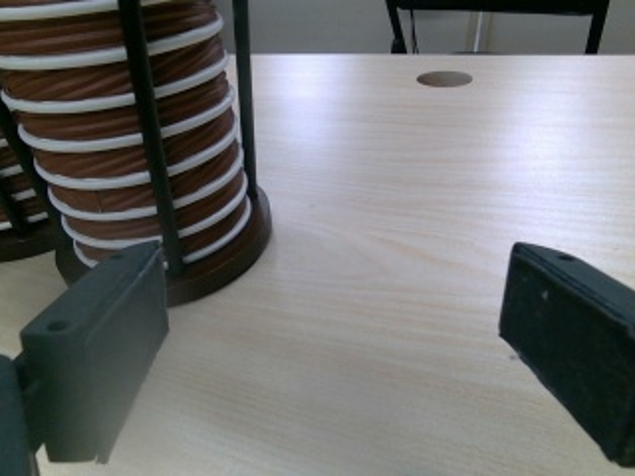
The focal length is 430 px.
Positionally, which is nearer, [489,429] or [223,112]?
[489,429]

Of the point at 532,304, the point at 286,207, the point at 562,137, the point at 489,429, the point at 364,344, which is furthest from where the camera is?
the point at 562,137

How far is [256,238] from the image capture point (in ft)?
0.664

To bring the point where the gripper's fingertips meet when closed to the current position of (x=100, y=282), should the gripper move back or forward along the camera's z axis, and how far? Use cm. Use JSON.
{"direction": "back", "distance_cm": 3.6}

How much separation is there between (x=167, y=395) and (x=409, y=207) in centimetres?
15.3

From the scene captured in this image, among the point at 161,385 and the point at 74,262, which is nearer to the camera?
the point at 161,385

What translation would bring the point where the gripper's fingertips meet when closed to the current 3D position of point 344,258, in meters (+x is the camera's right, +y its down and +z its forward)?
(0.009, 0.003, 0.090)

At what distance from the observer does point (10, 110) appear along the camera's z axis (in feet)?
0.535

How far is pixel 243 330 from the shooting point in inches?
6.74

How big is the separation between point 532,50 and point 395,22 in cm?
60.5

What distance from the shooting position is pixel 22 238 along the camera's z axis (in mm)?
214

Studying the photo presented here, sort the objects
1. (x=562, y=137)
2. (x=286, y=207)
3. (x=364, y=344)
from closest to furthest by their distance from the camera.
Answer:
(x=364, y=344) < (x=286, y=207) < (x=562, y=137)

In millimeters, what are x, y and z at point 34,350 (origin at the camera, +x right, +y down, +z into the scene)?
(-42, 17, 61)

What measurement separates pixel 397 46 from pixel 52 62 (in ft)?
3.635

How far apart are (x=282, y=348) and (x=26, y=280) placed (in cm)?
13.8

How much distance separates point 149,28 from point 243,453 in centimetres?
13.8

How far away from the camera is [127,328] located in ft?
0.254

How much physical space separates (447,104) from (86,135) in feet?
0.945

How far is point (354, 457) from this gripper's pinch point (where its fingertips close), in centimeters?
6.1

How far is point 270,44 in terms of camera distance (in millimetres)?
1633

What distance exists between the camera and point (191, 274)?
180 mm

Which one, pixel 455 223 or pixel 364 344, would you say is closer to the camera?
pixel 364 344

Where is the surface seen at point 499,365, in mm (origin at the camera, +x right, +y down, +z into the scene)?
(63, 44, 152)

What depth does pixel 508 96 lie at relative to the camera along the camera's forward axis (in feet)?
1.182

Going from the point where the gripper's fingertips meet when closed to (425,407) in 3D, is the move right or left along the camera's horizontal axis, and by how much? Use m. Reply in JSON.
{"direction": "right", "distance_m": 0.032}

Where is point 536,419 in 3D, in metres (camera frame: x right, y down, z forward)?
(0.067, 0.056, 0.136)

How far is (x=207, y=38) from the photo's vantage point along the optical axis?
0.499 ft
